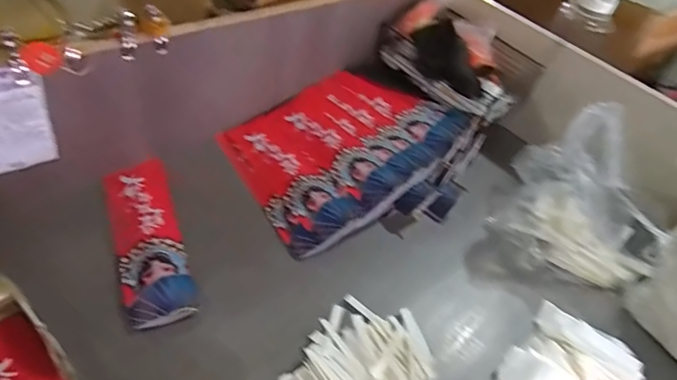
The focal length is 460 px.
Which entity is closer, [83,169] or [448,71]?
[83,169]

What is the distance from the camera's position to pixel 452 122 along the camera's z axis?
0.78 meters

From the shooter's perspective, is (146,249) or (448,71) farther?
(448,71)

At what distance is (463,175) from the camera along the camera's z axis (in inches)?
30.29

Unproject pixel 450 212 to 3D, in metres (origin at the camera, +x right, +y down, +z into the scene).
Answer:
(0.179, 0.035, 0.737)

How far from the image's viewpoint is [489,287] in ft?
2.20

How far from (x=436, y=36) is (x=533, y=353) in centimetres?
56.1

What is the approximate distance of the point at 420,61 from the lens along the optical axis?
0.86 meters

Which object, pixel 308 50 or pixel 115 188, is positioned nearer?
pixel 115 188

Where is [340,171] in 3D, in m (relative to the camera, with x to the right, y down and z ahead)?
(0.004, -0.028, 0.714)

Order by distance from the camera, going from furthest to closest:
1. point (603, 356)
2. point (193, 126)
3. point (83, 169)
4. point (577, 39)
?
point (577, 39)
point (193, 126)
point (83, 169)
point (603, 356)

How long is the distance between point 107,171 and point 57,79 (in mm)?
174

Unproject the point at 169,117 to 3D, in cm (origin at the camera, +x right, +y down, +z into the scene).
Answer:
(-24.8, -10.7, 68.2)

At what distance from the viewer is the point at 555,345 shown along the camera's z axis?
54.0 centimetres

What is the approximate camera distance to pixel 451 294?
660mm

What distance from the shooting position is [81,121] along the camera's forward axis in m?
0.59

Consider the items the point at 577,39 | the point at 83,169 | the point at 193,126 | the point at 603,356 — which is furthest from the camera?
the point at 577,39

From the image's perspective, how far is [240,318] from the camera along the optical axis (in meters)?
0.58

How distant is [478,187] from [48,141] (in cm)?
62.5

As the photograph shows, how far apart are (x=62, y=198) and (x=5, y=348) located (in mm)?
228

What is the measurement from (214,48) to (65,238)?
0.33m

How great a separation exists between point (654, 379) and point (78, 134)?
82.1 centimetres

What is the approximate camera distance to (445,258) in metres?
0.69
